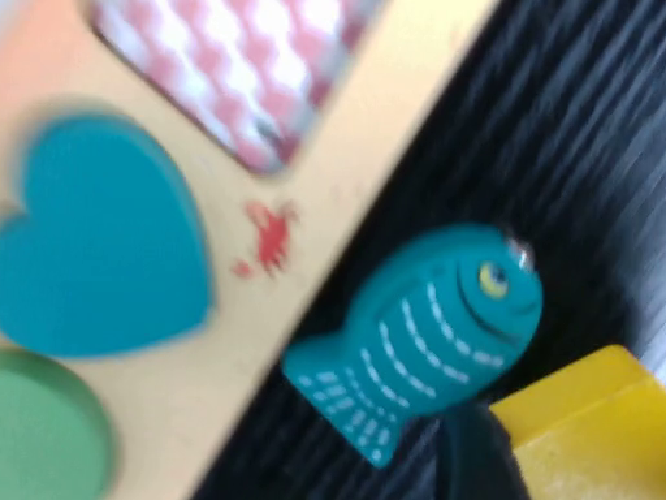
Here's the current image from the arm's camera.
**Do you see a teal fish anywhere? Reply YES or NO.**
YES

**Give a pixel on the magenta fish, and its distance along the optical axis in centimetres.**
I can't spot any magenta fish.

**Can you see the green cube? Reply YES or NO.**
NO

